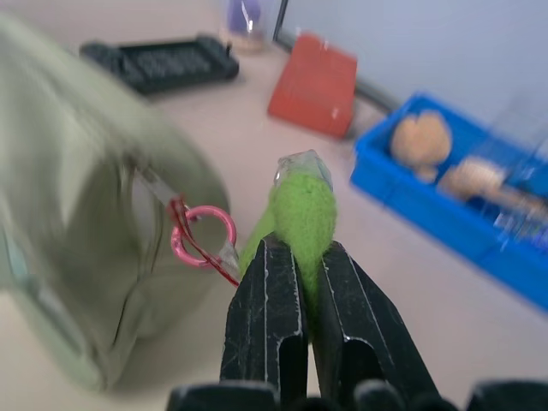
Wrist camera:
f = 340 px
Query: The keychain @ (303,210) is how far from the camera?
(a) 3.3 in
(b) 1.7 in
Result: a
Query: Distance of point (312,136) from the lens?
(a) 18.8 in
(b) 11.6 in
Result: a
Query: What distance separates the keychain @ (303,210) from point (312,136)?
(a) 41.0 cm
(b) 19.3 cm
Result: a
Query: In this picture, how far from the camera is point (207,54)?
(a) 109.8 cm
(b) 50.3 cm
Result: b
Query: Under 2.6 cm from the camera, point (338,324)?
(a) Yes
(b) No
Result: b
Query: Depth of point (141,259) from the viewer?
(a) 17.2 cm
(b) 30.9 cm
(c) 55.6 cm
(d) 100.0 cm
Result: a
